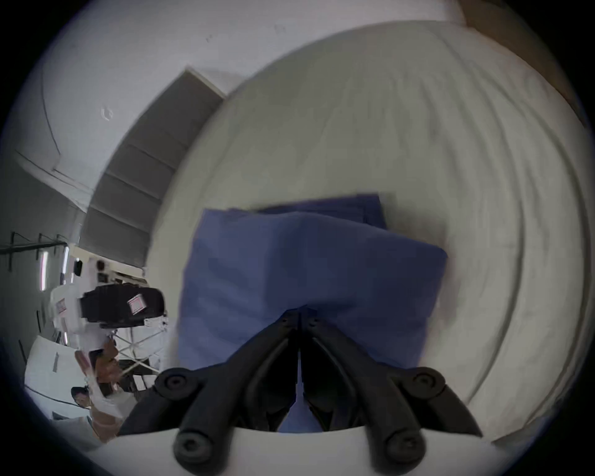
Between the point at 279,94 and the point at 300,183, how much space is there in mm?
284

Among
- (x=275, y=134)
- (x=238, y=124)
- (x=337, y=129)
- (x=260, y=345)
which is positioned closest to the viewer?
(x=260, y=345)

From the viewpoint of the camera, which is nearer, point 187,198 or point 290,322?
point 290,322

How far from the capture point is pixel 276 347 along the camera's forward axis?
69 mm

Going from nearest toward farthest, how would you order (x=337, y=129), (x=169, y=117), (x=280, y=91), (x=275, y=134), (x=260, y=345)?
(x=260, y=345), (x=337, y=129), (x=275, y=134), (x=280, y=91), (x=169, y=117)

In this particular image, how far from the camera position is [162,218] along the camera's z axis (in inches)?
19.60

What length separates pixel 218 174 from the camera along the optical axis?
0.300 m

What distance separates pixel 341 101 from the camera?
0.183m

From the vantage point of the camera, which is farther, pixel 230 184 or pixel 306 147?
pixel 230 184

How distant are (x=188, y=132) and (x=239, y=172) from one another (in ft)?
2.613

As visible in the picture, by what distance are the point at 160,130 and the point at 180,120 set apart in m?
0.130

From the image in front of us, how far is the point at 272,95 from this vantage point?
1.028ft

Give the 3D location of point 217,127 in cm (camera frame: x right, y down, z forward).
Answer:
(-26.5, -36.8, 46.9)

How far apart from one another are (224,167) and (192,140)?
0.705 metres

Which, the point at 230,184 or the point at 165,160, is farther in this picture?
the point at 165,160

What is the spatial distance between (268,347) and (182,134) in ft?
3.354

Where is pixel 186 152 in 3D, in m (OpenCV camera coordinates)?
(-0.541, -0.415, 0.679)

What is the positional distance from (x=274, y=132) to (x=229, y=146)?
144 millimetres

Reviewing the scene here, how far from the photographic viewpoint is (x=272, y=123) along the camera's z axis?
0.255 m

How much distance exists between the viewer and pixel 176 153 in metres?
0.669

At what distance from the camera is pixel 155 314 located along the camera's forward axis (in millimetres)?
133

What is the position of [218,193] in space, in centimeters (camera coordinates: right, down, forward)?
(-13.1, -7.5, 26.9)

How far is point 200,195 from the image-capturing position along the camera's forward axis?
0.321 metres
